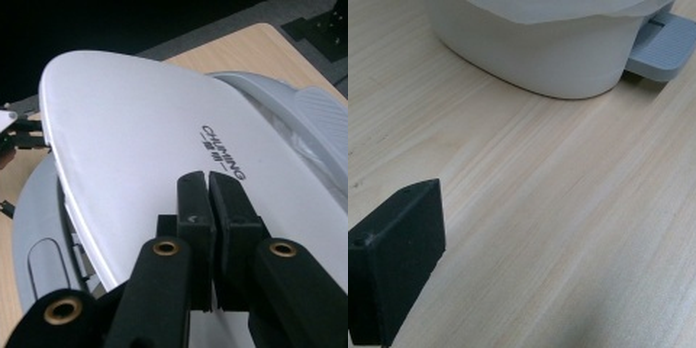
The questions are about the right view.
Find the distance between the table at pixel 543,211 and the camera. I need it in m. 0.178 metres
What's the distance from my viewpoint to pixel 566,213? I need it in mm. 177 millimetres
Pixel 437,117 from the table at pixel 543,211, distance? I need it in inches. 3.8 inches
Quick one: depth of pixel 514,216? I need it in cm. 17.7 centimetres
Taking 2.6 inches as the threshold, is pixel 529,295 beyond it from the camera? Yep
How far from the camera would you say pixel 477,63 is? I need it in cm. 23.4 centimetres
